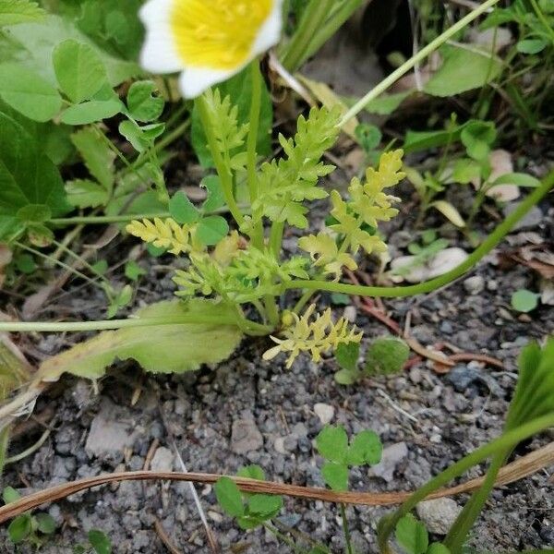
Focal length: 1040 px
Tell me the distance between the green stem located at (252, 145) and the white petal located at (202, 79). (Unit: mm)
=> ~28 mm
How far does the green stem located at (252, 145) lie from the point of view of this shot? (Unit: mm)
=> ~208 mm
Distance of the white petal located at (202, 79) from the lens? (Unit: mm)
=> ~183 mm
